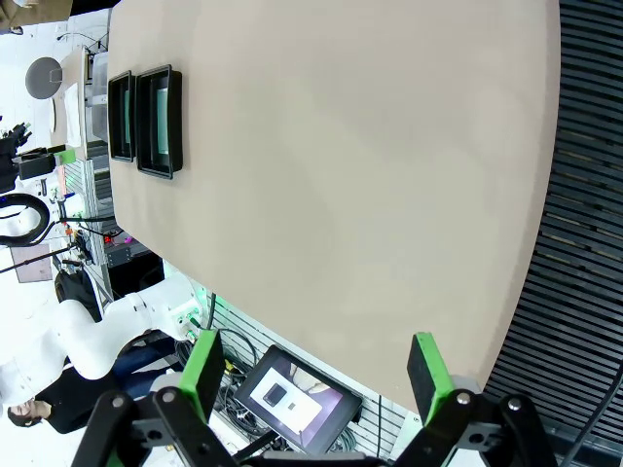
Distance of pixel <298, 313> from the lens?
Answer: 45.7 cm
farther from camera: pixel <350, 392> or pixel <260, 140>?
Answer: Pixel <350, 392>
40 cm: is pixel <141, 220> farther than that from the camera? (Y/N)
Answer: Y
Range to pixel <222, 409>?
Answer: 101.5 cm
